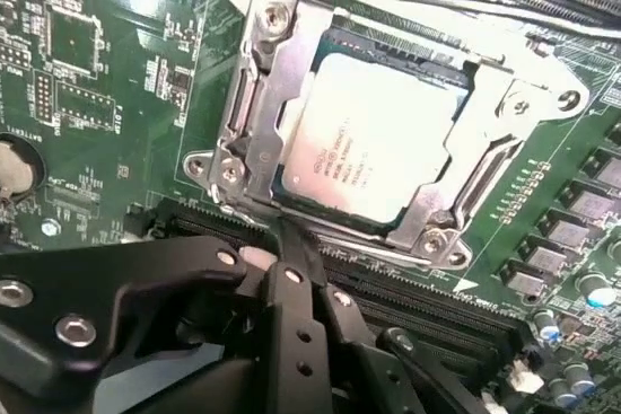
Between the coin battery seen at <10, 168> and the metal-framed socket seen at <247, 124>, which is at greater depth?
coin battery

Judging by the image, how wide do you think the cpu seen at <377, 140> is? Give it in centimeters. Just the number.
4.4

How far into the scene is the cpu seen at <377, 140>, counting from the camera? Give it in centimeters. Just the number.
12.9

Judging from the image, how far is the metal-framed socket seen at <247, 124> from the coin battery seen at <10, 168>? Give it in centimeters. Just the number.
9.0

